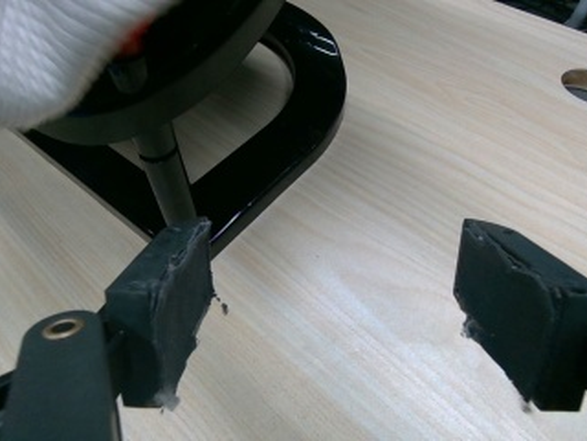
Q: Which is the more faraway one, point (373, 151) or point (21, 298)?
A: point (373, 151)
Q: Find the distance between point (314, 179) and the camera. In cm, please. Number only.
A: 25.3
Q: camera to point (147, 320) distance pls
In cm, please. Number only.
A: 6.6
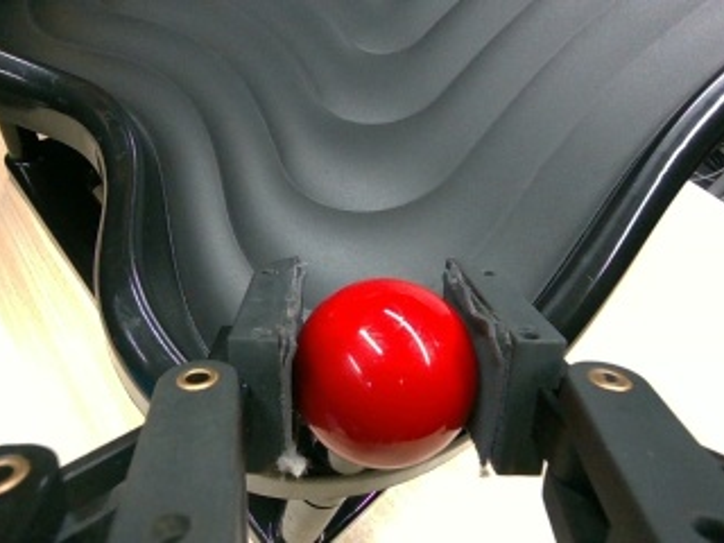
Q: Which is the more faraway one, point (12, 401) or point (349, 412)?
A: point (12, 401)
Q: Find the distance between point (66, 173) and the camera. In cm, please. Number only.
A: 27.4
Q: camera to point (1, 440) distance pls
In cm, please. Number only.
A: 18.6
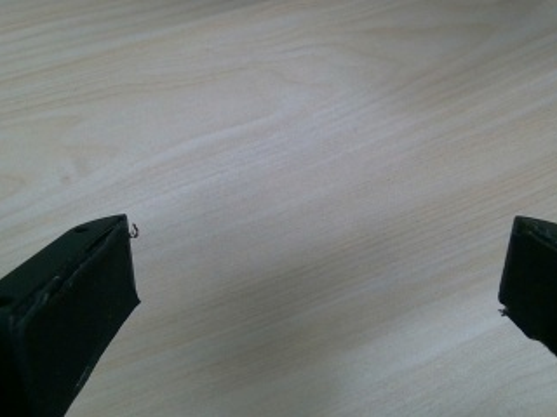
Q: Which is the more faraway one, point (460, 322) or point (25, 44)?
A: point (25, 44)
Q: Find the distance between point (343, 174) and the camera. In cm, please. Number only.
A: 17.0
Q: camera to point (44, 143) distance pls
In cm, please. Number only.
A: 16.9
